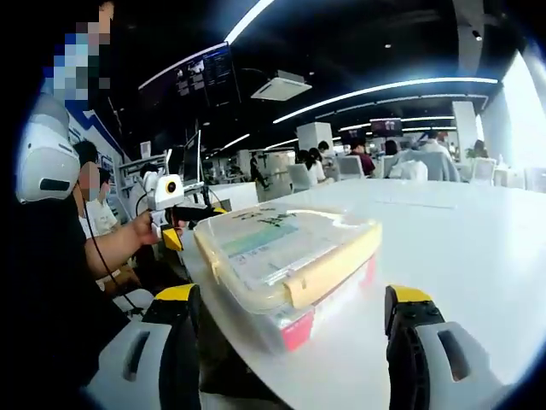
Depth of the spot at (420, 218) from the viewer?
approx. 1.2ft

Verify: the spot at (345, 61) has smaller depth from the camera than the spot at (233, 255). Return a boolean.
false

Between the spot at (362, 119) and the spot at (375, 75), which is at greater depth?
the spot at (362, 119)

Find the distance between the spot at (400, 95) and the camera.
approx. 11.5ft

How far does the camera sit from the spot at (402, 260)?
approx. 0.8ft

